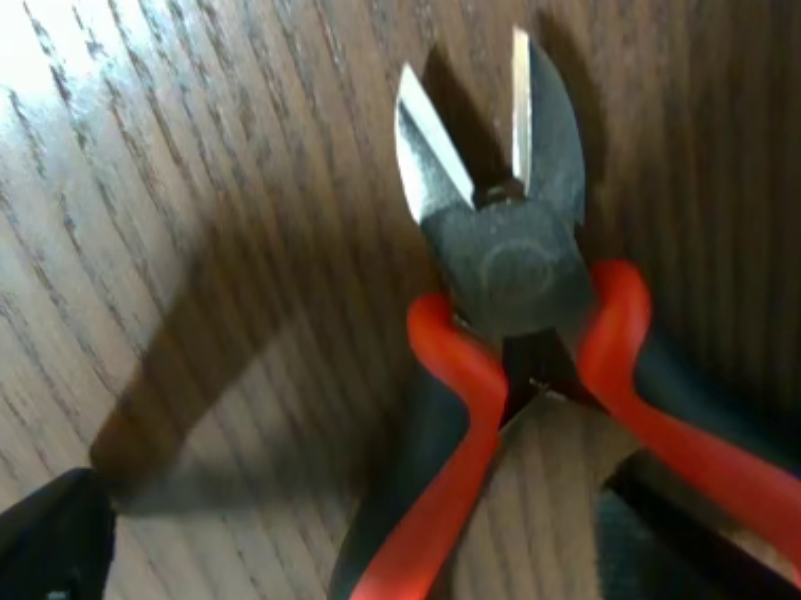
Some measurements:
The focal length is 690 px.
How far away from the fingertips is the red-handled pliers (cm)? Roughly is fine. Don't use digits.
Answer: four centimetres
